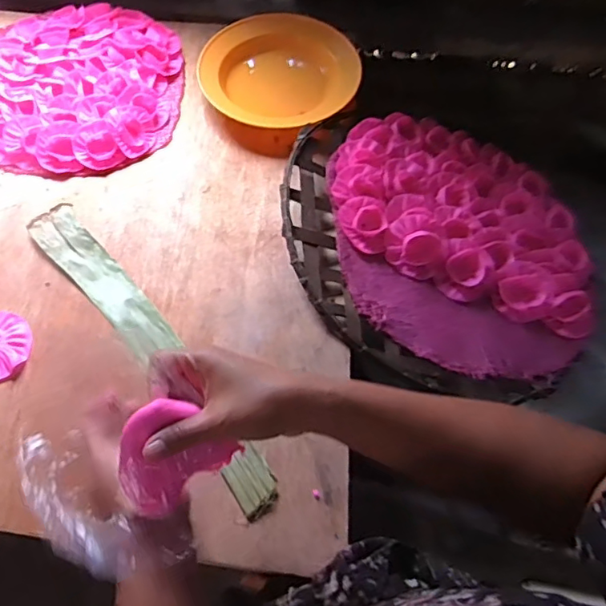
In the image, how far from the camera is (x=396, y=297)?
0.64 metres

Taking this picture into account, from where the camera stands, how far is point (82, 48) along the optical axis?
2.445ft

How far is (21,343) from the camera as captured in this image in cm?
55.4

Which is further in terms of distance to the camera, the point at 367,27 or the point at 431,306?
the point at 367,27

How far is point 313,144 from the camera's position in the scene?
27.45 inches

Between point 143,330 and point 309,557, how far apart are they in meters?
0.28

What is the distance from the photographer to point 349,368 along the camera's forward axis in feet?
1.95

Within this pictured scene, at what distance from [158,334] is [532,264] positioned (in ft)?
1.45

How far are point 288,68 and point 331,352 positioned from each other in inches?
17.02

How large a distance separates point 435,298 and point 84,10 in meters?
0.67

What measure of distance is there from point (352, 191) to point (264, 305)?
0.18m

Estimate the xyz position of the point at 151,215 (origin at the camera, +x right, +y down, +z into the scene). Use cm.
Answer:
(-19.1, -11.1, 65.9)

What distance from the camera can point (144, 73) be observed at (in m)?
0.74

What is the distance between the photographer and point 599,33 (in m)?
0.99

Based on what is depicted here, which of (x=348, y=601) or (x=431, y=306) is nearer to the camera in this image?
(x=348, y=601)

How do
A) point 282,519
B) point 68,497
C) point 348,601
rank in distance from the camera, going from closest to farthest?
point 68,497, point 348,601, point 282,519

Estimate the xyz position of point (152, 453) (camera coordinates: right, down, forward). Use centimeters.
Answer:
(-10.6, 10.3, 37.2)

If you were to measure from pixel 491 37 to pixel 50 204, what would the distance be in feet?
2.60

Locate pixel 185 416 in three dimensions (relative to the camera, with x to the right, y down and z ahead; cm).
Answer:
(-8.6, 8.0, 38.7)

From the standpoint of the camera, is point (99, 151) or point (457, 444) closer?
point (457, 444)

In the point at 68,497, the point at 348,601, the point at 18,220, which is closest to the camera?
the point at 68,497

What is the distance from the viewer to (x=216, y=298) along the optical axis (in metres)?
0.61

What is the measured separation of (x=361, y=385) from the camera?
399 millimetres
